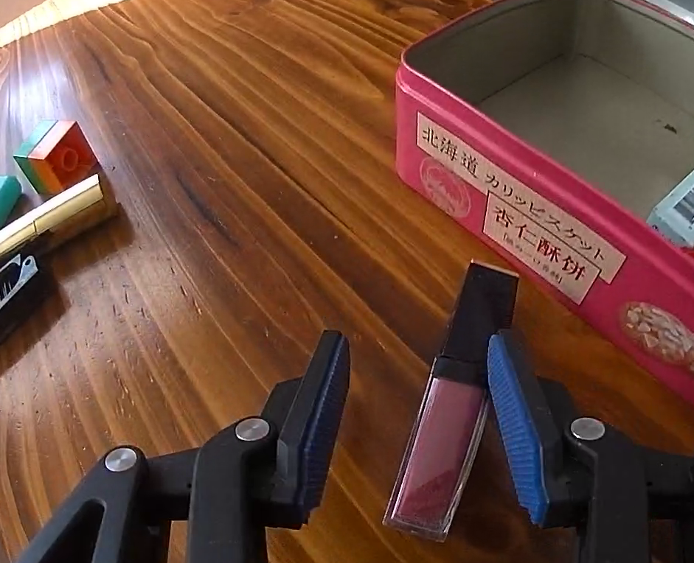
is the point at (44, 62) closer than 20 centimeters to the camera no
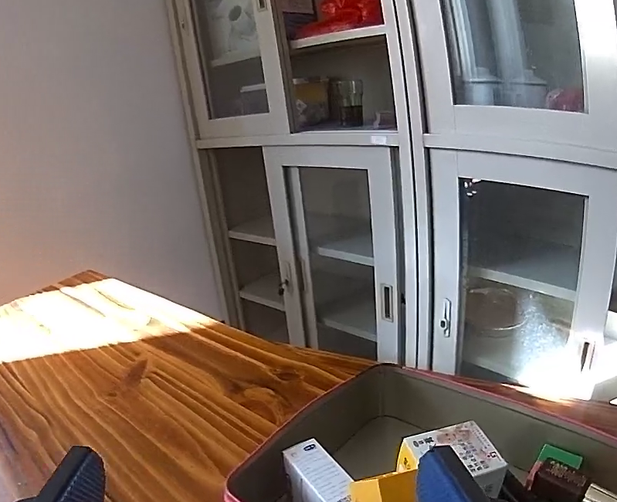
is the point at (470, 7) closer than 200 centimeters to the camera yes
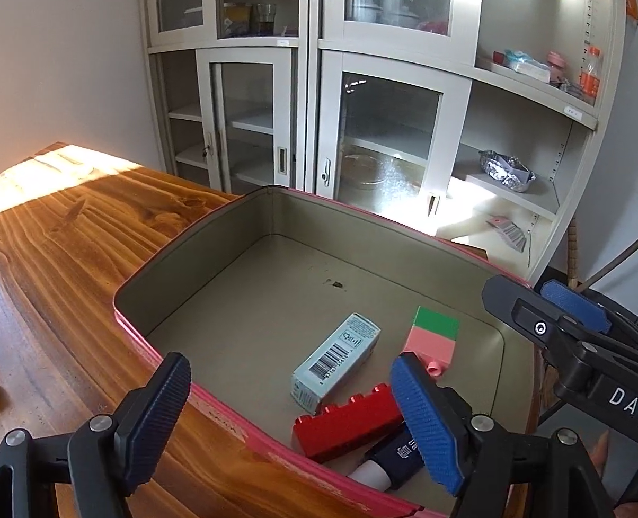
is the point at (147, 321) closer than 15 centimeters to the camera no
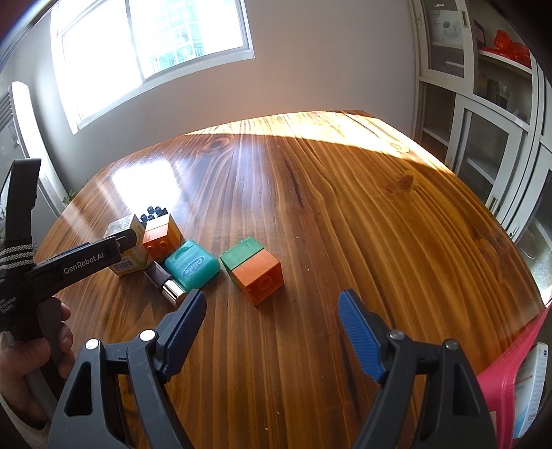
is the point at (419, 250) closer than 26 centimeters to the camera yes
